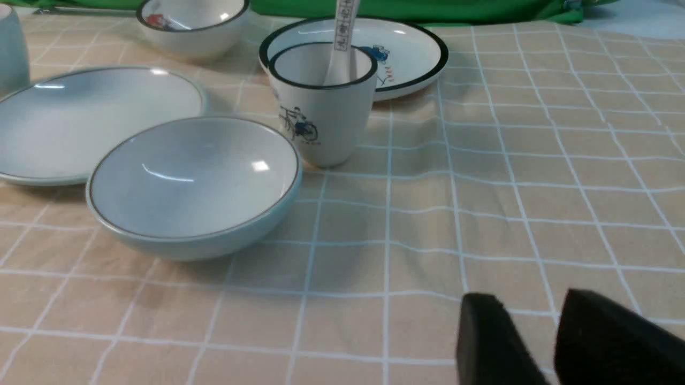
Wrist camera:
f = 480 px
(1) Measure the width of the bowl near (193, 186) from the image. Tell me briefly.
Solution: Maybe 12.3 centimeters.
(2) Measure the plate near (72, 115) to the bowl near (193, 186), straight line. Tell me briefly.
Solution: 15.8 centimeters
(3) When you look at this photo, can you tell me which of the two, the bowl near (193, 186) or the plate near (72, 115), is positioned farther away from the camera that took it? Tell me briefly.
Solution: The plate is the farther one.
